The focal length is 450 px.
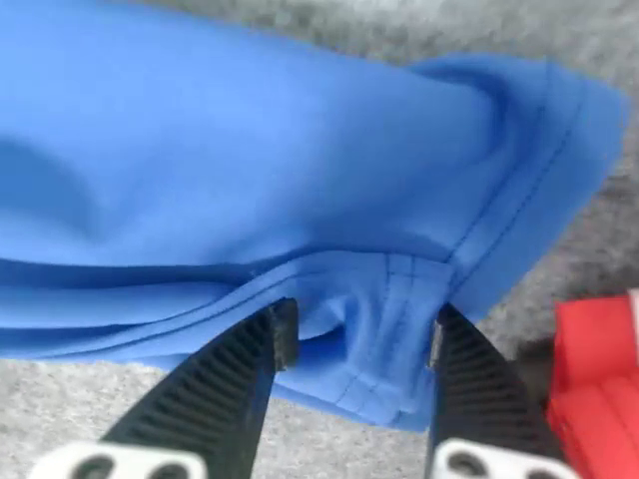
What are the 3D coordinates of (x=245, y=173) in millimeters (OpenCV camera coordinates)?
(-20, -16, 110)

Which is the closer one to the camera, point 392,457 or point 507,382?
point 507,382

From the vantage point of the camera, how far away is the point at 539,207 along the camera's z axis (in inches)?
4.26

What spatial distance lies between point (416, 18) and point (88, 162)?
0.278 feet

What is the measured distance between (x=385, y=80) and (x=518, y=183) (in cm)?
4.0

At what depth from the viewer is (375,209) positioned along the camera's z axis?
115 millimetres

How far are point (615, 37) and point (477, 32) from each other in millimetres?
30

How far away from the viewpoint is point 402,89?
100 millimetres

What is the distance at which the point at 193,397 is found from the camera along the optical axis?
0.091 m

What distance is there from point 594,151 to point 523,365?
0.079m

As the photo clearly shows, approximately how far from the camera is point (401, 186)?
0.363ft

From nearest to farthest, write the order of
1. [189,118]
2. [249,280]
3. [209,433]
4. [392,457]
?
[209,433]
[189,118]
[249,280]
[392,457]

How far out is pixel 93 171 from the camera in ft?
0.370

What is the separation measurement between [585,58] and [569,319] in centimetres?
6.4

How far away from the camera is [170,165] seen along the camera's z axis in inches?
4.35

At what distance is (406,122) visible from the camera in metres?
0.102

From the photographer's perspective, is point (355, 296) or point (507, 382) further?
point (355, 296)

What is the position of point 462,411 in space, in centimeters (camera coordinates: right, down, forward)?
(2.6, 3.3, 8.7)

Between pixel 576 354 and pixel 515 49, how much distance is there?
0.243 ft

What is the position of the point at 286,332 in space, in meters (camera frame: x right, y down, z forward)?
(-0.011, 0.025, 0.120)

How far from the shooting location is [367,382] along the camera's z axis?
0.134 m

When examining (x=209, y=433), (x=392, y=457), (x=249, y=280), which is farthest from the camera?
(x=392, y=457)
